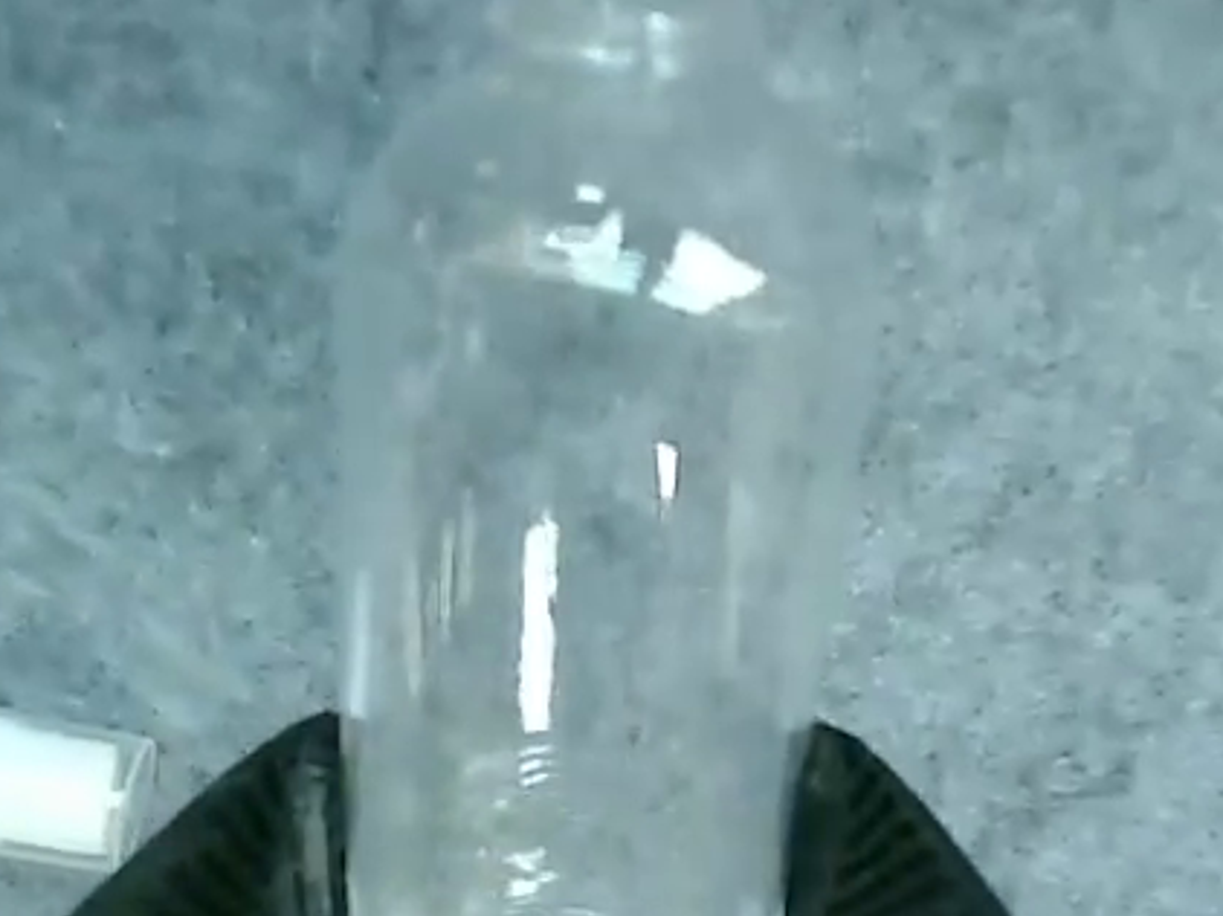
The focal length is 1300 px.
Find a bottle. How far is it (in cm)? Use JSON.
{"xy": [604, 268], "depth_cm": 13.5}
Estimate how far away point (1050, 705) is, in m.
0.177
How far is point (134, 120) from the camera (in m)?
0.147
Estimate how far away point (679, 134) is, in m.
0.136
